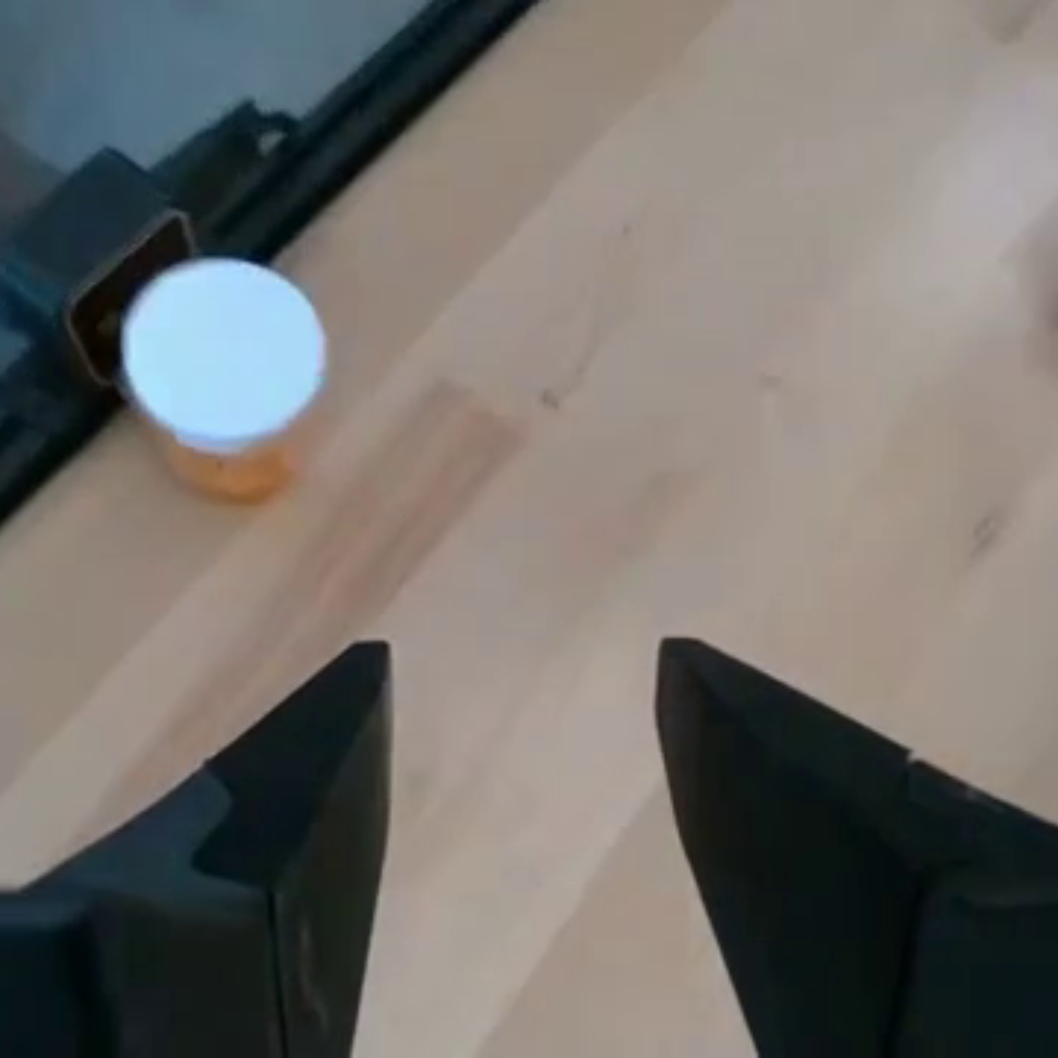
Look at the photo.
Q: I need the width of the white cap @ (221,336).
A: ~1.9 inches.
